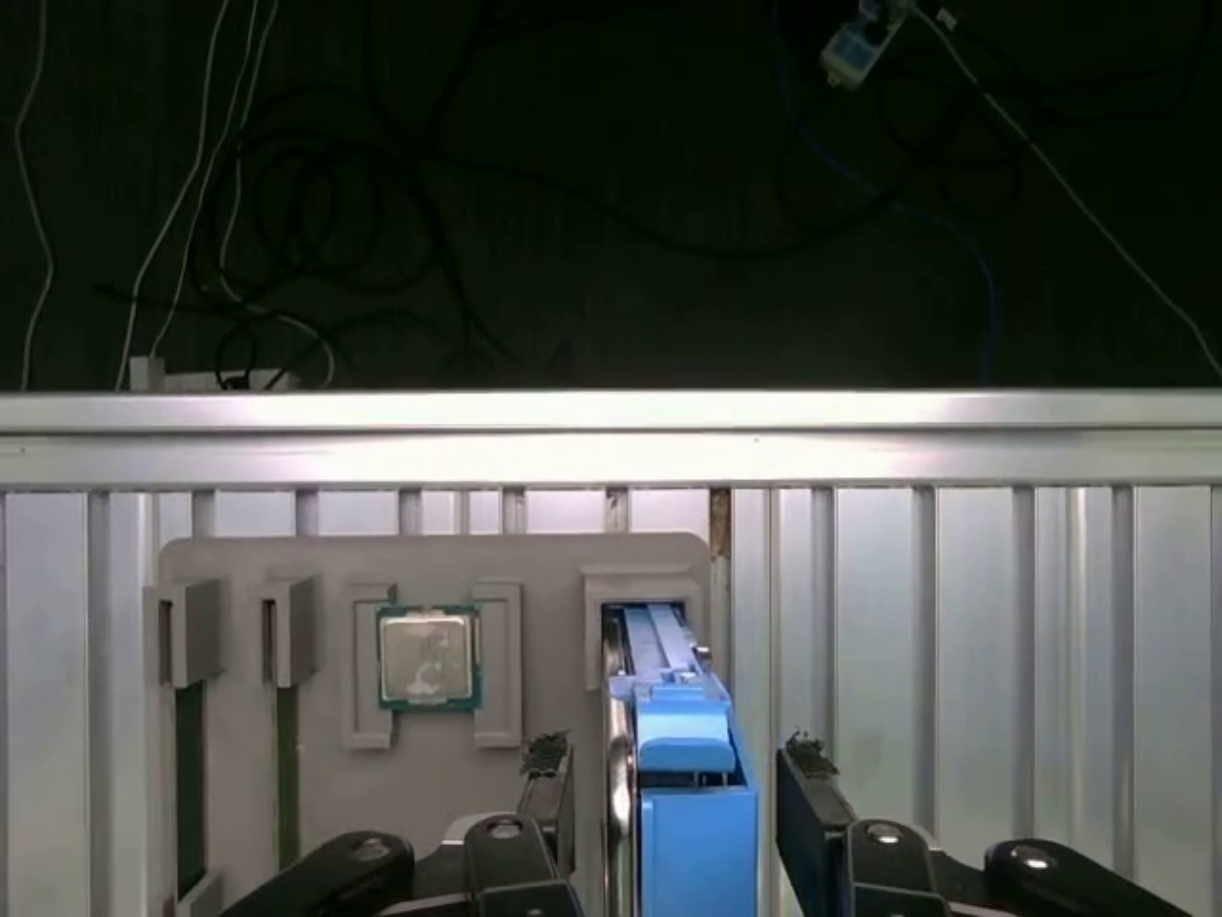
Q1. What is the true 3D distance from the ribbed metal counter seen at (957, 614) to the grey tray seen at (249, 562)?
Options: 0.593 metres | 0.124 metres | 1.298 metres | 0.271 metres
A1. 0.271 metres

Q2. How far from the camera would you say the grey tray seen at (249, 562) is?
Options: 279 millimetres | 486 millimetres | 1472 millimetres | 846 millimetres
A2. 279 millimetres

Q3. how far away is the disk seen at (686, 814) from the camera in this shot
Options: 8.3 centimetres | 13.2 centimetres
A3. 13.2 centimetres

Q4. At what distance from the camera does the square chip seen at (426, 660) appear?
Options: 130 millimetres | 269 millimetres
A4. 269 millimetres

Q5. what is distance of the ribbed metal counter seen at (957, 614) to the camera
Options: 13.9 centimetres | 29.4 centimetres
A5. 29.4 centimetres

